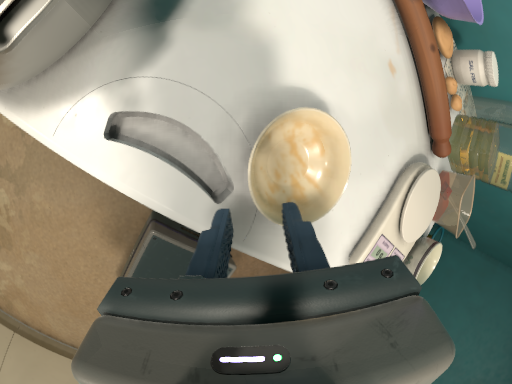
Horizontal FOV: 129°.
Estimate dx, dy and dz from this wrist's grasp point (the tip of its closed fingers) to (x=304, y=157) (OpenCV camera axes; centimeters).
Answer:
(5.2, -5.6, 8.1)

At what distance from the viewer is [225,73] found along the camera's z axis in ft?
0.63

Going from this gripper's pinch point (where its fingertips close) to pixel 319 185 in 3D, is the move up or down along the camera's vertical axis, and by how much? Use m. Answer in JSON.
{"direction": "up", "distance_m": 0.026}

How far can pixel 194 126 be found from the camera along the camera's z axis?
197 mm

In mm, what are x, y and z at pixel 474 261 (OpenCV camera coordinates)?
(2031, 646, 1350)

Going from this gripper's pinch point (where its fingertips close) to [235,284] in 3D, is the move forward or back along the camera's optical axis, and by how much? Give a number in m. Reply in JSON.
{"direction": "back", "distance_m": 0.092}

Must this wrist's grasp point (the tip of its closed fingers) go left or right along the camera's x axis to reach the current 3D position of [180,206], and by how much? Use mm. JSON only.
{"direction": "left", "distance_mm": 75}

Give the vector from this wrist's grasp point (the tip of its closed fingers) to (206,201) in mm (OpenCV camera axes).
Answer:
(-50, -9, 61)

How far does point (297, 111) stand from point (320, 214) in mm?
109

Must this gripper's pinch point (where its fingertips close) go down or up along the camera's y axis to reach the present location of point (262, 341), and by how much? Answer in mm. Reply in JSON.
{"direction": "down", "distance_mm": 19}

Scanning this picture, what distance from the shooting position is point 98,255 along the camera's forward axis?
3.211 feet

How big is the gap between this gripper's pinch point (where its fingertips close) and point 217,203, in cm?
8.0

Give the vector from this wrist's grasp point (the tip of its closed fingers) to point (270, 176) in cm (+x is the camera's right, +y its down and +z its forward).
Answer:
(1.4, -3.5, 7.2)

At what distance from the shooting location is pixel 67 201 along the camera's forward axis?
84.5 centimetres

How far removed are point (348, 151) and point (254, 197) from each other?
111 mm

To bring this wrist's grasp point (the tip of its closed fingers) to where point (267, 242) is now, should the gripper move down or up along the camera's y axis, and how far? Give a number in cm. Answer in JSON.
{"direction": "down", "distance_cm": 4.2}

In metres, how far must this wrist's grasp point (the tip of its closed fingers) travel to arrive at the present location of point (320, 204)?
0.10

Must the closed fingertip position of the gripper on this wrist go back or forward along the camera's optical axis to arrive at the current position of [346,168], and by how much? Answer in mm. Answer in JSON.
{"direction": "forward", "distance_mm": 66}

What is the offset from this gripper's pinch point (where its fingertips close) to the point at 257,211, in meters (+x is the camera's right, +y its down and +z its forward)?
(0.001, 0.003, 0.086)

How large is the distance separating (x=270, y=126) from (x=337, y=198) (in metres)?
0.11
